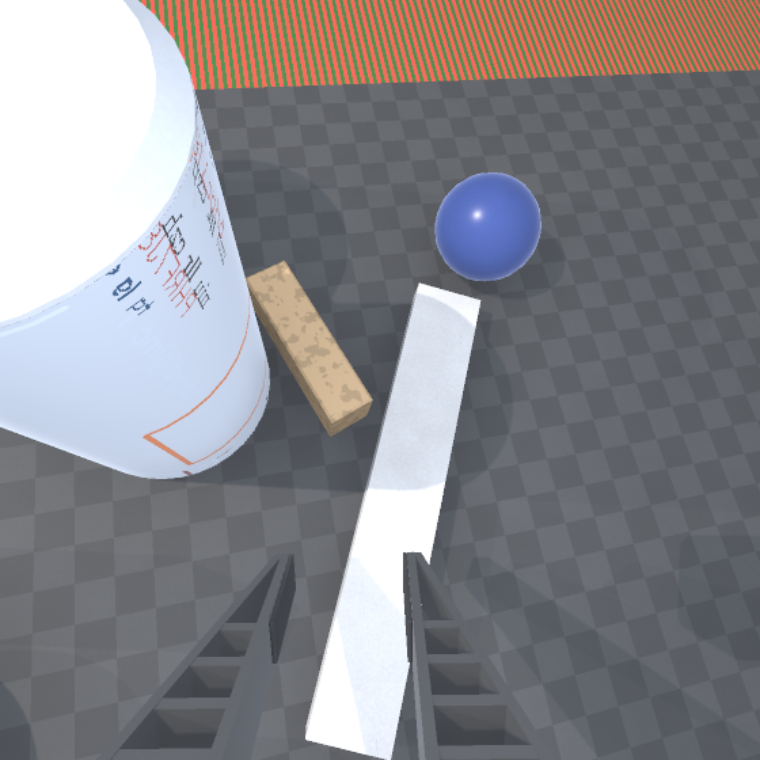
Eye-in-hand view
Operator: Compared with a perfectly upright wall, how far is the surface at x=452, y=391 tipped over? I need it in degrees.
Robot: Roughly 90°
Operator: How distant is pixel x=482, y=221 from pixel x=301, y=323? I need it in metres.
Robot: Roughly 0.072 m
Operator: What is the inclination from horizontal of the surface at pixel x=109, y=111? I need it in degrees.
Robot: Roughly 0°
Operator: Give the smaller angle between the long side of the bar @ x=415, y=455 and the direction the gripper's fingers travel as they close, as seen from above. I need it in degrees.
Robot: Roughly 75°
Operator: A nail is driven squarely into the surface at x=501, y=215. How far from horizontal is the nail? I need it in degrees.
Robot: Roughly 67°
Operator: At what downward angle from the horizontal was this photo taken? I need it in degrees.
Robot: Roughly 70°
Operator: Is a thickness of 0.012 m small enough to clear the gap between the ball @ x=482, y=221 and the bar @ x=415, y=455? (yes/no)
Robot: No
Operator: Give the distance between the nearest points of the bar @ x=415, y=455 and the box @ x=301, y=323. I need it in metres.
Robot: Roughly 0.006 m
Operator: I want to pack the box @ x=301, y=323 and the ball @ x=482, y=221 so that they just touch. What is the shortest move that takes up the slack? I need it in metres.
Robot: Roughly 0.055 m
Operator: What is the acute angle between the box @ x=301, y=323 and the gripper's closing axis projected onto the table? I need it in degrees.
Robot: Roughly 59°
